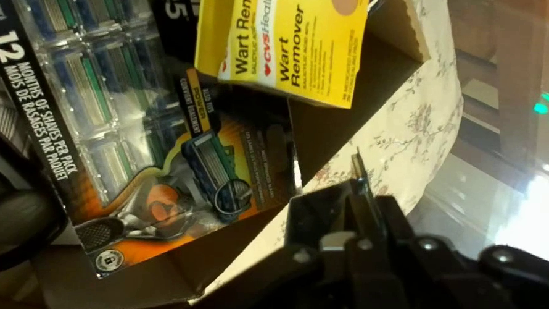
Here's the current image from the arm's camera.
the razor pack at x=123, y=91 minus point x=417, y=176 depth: -36.3 cm
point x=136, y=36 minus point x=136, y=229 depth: -3.2 cm
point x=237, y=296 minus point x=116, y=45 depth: -10.6 cm
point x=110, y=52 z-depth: 20.7 cm
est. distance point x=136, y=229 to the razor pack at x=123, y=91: 7.4 cm
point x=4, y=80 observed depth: 19.2 cm
